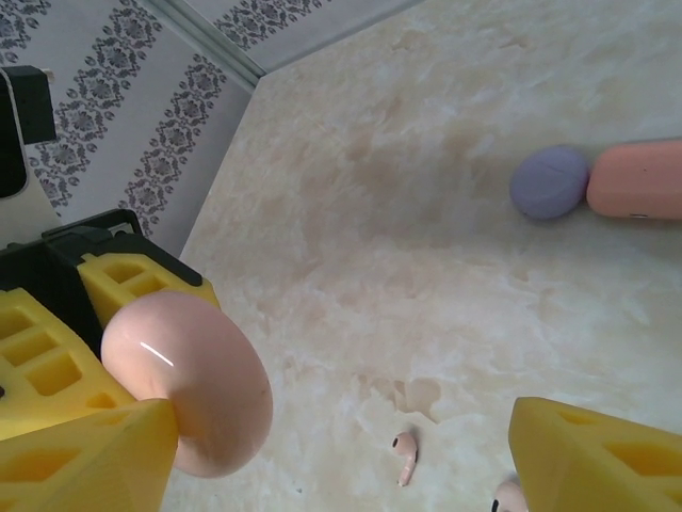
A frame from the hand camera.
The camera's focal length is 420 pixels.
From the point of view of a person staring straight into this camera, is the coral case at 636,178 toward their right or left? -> left
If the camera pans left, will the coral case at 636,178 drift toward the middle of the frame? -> no
